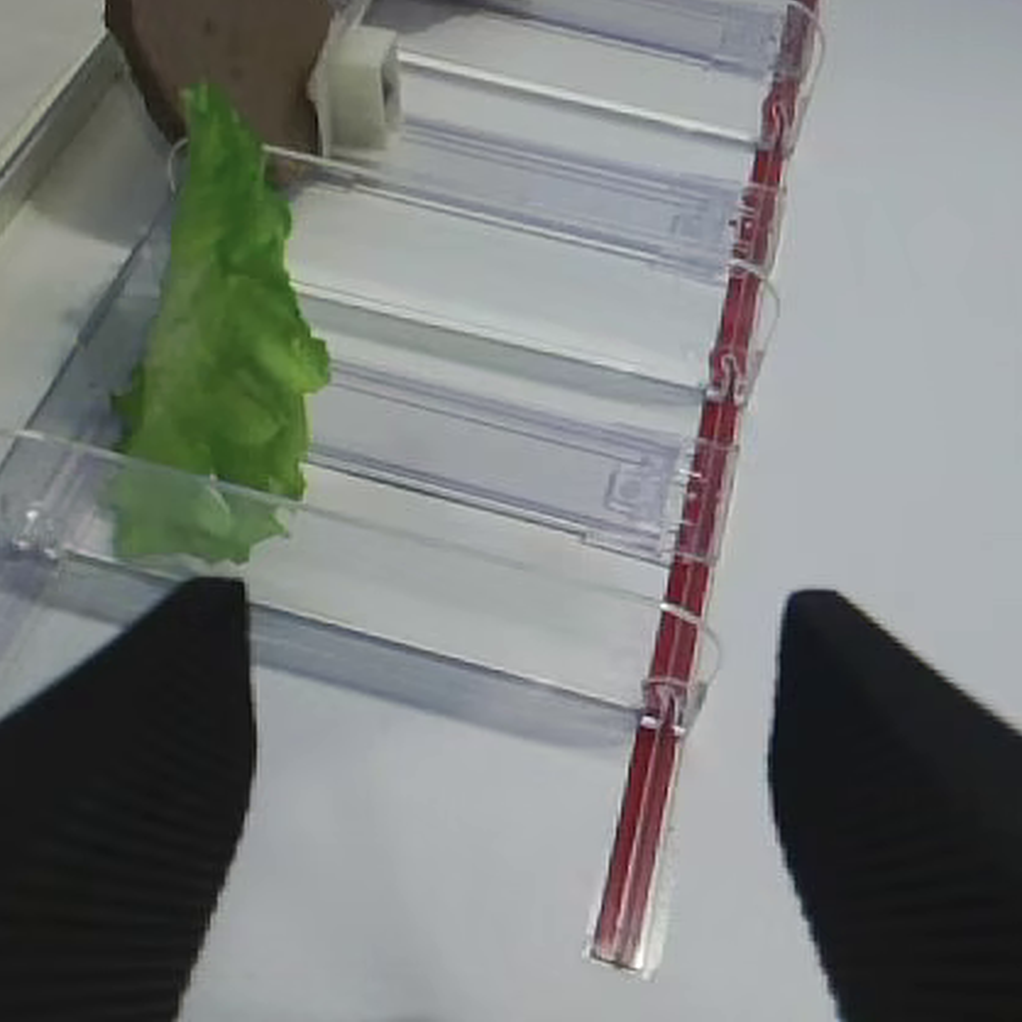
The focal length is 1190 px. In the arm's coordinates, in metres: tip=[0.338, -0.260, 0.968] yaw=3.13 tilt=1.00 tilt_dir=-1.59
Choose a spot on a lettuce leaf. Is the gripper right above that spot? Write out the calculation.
Lettuce leaf: pixel (223, 338)
Where the gripper would land: (515, 971)
Error right in the picture ≈ -0.066 m
Error up in the picture ≈ 0.117 m
Picture right, in the arm's axes = (cos(yaw), sin(yaw)) = (cos(3.13), sin(3.13)) = (-1.000, 0.012)
Picture up, in the arm's axes = (-sin(yaw), cos(yaw)) = (-0.012, -1.000)
Move = error right × picture right + error up × picture up = -0.066 × (-1.000, 0.012) + 0.117 × (-0.012, -1.000) = (0.065, -0.118) m
New position = tip + move = (0.338, -0.260) + (0.065, -0.118) = (0.403, -0.378) m
Distance to move = √(0.065² + (-0.118)²) = 0.135 m
Lined up (within 0.02 m)? 0.135 ≥ 0.02, so no
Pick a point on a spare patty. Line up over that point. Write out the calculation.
Spare patty: pixel (218, 1)
Where the gripper would land: (515, 971)
Error right in the picture ≈ -0.088 m
Error up in the picture ≈ 0.250 m
Picture right, in the arm's axes = (cos(yaw), sin(yaw)) = (cos(3.13), sin(3.13)) = (-1.000, 0.012)
Picture up, in the arm's axes = (-sin(yaw), cos(yaw)) = (-0.012, -1.000)
Move = error right × picture right + error up × picture up = -0.088 × (-1.000, 0.012) + 0.250 × (-0.012, -1.000) = (0.085, -0.251) m
New position = tip + move = (0.338, -0.260) + (0.085, -0.251) = (0.423, -0.511) m
Distance to move = √(0.085² + (-0.251)²) = 0.265 m
Lined up to begin with (within 0.02 m)? 0.265 ≥ 0.02, so no
